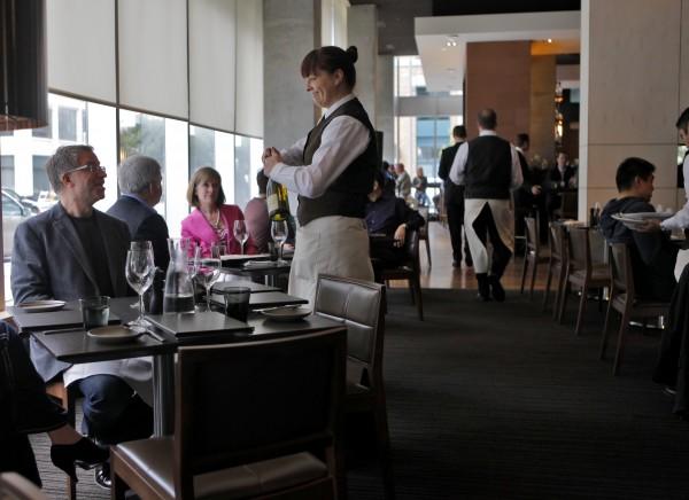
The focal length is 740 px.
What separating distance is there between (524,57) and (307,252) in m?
11.2

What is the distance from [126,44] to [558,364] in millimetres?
3953

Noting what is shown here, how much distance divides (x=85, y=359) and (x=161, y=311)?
0.54m

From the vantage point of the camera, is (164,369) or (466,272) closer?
(164,369)

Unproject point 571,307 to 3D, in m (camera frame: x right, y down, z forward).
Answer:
(2.15, 0.55, 7.02)

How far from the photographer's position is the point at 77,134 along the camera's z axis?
17.1ft

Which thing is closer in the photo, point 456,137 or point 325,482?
point 325,482

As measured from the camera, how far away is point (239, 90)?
8.93 meters

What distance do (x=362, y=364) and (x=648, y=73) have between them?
20.4ft

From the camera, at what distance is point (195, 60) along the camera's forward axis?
7.36m

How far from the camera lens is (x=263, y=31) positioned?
937 cm

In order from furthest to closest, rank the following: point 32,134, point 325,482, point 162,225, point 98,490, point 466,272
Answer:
point 466,272
point 32,134
point 162,225
point 98,490
point 325,482

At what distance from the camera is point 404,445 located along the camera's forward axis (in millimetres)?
3391

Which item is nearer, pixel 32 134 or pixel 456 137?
pixel 32 134

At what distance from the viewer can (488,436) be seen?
11.5 ft

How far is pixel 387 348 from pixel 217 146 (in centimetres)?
400

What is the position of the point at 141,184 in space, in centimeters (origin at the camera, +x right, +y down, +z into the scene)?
(-100, -33, 366)

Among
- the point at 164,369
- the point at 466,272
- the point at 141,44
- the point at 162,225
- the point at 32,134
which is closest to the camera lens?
the point at 164,369

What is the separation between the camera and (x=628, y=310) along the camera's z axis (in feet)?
14.5

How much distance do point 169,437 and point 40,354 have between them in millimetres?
942

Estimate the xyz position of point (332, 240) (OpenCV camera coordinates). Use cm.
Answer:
(-5, -4, 312)

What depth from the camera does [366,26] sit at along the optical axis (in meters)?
15.2

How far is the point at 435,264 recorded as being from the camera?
10.6 m
